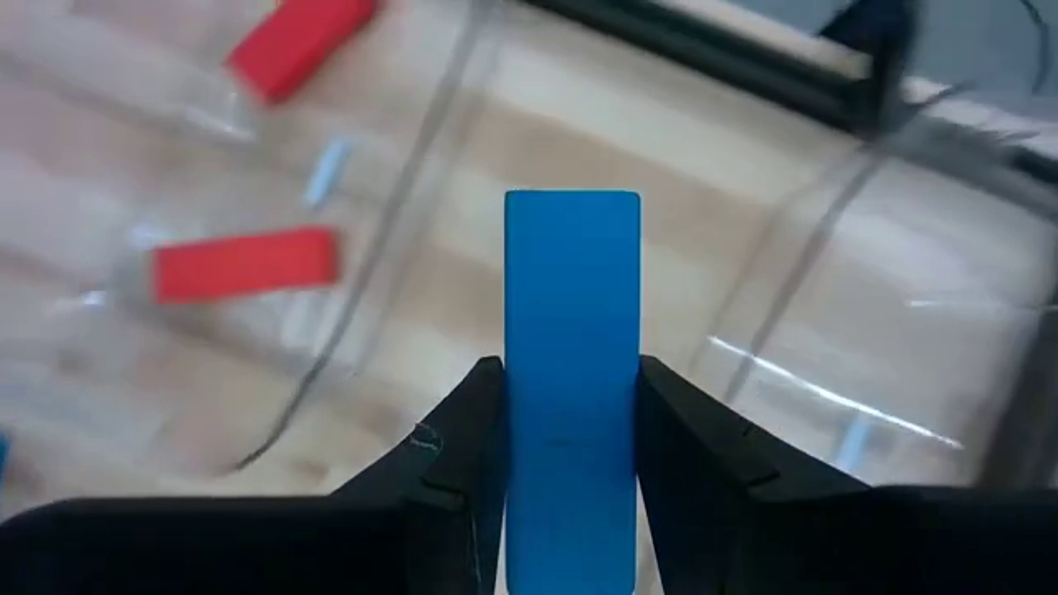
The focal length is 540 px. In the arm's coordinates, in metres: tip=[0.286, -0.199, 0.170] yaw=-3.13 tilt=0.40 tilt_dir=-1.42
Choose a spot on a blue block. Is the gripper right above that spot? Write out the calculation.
Blue block: pixel (572, 331)
Going straight down, the gripper lands at: (577, 384)
Gap right in the picture: about -0.001 m
Gap up in the picture: about 0.011 m
Picture right, in the arm's axes = (cos(yaw), sin(yaw)) = (cos(-3.13), sin(-3.13)) = (-1.000, -0.012)
Picture up, in the arm's axes = (-sin(yaw), cos(yaw)) = (0.012, -1.000)
Move = gap right * picture right + gap up * picture up = -0.001 * (-1.000, -0.012) + 0.011 * (0.012, -1.000) = (0.001, -0.011) m
Goal = tip + move = (0.286, -0.199) + (0.001, -0.011) = (0.287, -0.210) m
Distance to move = sqrt(0.001^2 + (-0.011)^2) = 0.011 m
Lined up (within 0.02 m)? 0.011 < 0.02, so yes
